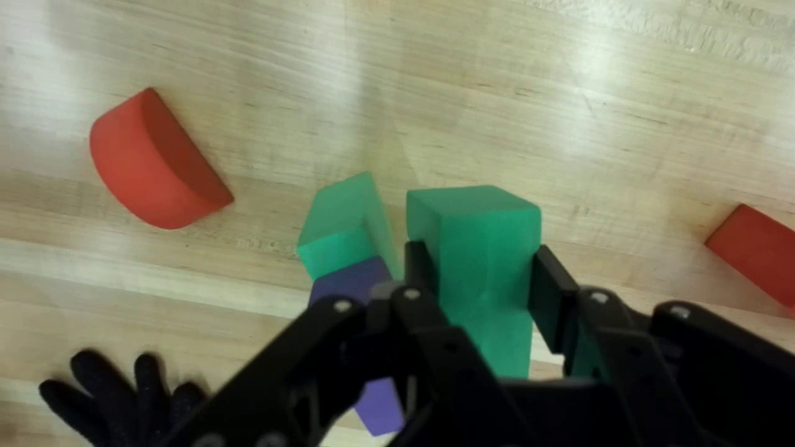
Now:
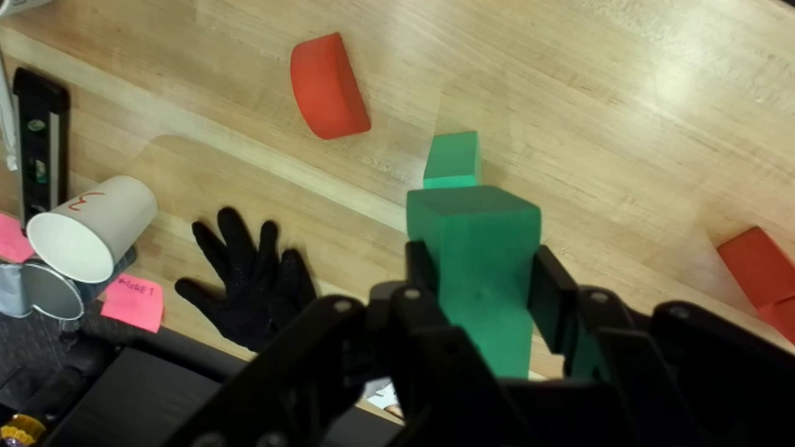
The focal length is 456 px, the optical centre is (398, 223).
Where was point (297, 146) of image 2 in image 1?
[147, 247]
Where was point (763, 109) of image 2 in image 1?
[701, 59]
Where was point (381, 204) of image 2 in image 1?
[280, 295]
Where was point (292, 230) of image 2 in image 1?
[178, 358]
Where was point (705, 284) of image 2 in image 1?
[706, 291]
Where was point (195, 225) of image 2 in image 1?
[45, 384]
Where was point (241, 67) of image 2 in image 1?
[41, 163]
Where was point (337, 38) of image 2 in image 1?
[151, 94]
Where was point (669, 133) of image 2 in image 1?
[601, 115]
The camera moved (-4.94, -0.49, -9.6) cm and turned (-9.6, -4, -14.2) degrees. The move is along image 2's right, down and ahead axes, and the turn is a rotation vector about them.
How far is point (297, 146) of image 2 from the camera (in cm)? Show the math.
In image 1: (147, 247)
Lens distortion: small
Corrected for the turn = (147, 247) rotated by (9.6, 4, 14.2) degrees = (194, 114)
Disparity in x = 194 - 297 = -103 px
Pixels from centre = 194 - 398 = -204 px
Depth = (focal length * move right - pixels from centre * move ahead) / disparity = (456 * (-4.94) - (-204) * (-9.6)) / (-103) = (-2252.64 - 1958.4) / (-103) = -4211.04 / (-103) = 40.9 cm
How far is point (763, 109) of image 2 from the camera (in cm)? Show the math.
In image 1: (701, 59)
Lens distortion: small
Corrected for the turn = (701, 59) rotated by (9.6, 4, 14.2) degrees = (817, 52)
Disparity in y = 52 - 109 = -57 px
Pixels from centre = 52 - 223 = -171 px
Depth = (focal length * move down - pixels from centre * move ahead) / disparity = (456 * (-0.49) - (-171) * (-9.6)) / (-57) = (-223.44 - 1641.6) / (-57) = -1865.04 / (-57) = 32.7 cm
